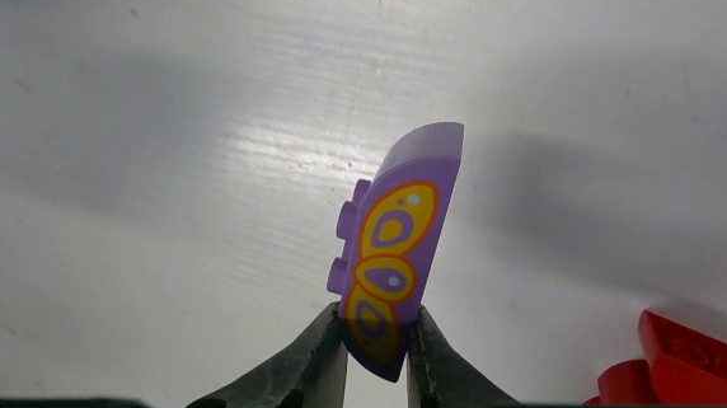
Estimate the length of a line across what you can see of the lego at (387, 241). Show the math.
True size ≈ 2.5 cm
Edge pixels: (336, 227), (433, 254)
Apparent size = sqrt((433 - 336)^2 + (254 - 227)^2) = 101 px
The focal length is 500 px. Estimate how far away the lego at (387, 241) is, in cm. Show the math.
Depth = focal length * true size / apparent size = 500 * 2.5 / 101 = 12.4 cm
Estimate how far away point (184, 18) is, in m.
0.200
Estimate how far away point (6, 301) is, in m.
0.299
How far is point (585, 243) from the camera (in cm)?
19.0
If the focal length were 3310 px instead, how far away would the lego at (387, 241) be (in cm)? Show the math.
Depth = focal length * true size / apparent size = 3310 * 2.5 / 101 = 81.9 cm
